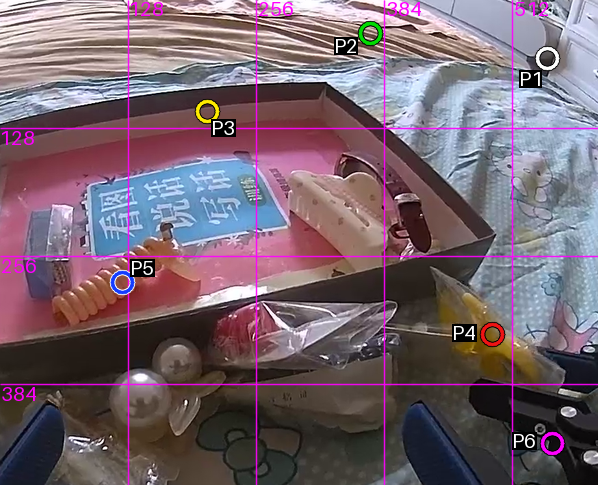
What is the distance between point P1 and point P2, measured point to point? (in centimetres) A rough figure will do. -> 115cm
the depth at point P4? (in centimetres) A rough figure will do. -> 18cm
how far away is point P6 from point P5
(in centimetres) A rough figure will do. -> 21cm
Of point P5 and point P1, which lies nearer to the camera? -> Point P5
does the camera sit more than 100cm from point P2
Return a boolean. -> False
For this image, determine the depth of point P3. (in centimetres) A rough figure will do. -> 35cm
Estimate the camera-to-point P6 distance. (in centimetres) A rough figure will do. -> 13cm
